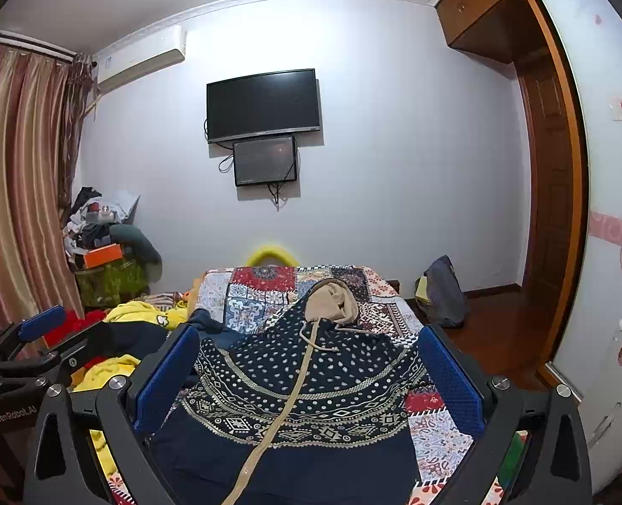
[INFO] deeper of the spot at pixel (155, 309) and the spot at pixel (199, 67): The spot at pixel (199, 67)
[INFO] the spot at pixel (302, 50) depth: 1.4 m
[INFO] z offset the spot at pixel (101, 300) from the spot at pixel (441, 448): 1.1 m
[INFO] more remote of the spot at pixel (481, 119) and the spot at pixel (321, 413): The spot at pixel (481, 119)
